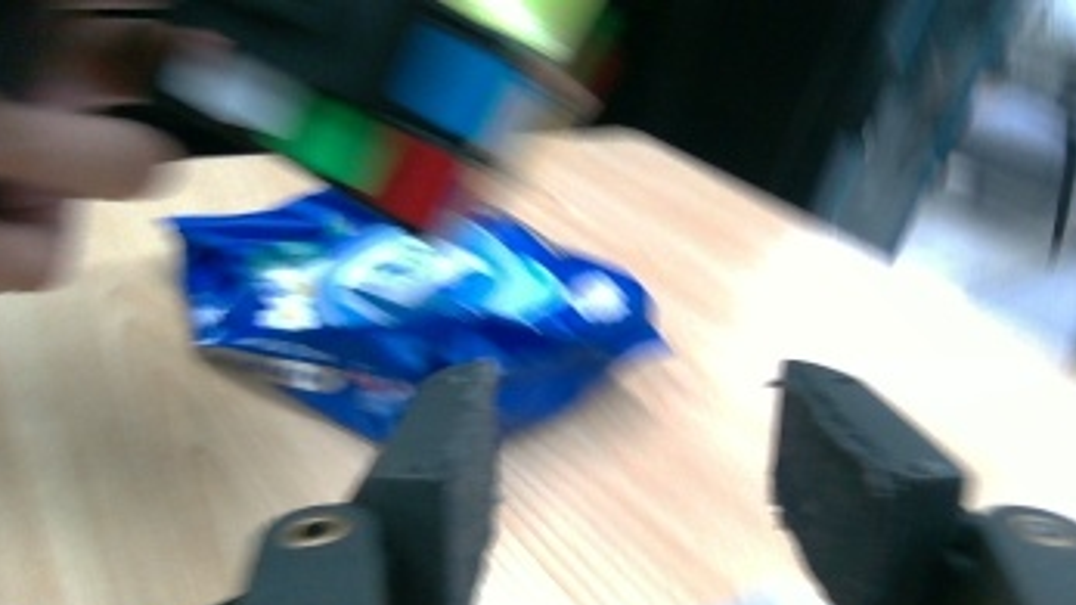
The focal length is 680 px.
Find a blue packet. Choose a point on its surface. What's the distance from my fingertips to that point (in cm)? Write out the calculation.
Where the fingertips would meet: at (634, 411), depth ≈ 11.2 cm
Blue packet: at (342, 305), depth ≈ 29.7 cm
Ahead = object depth - fingertip depth = 29.7 - 11.2 = 18.5 cm
Right of the fingertips ≈ -11.4 cm
Down from the fingertips ≈ -3.6 cm
Total distance = √(ahead² + right² + down²) = √(18.5² + (-11.4)² + (-3.6)²) = 22.0 cm
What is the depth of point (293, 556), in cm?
6.6
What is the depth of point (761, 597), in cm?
23.2
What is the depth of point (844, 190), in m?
1.510
